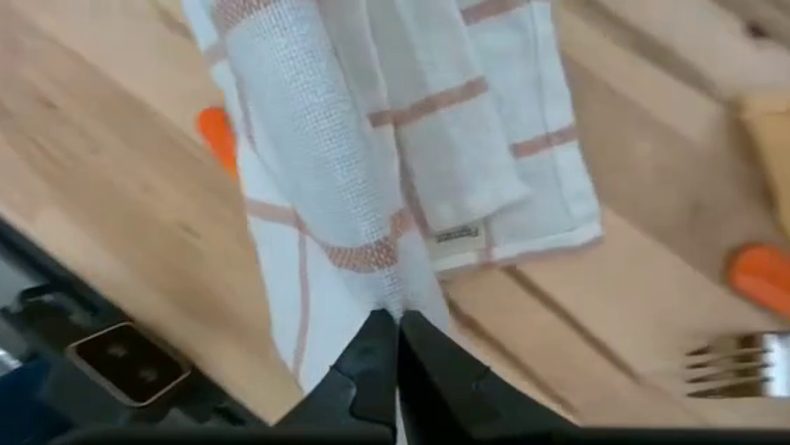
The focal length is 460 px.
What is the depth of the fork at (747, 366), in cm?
20.8
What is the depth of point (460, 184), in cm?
20.7
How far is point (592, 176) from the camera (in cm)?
20.5
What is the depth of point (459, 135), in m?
0.20
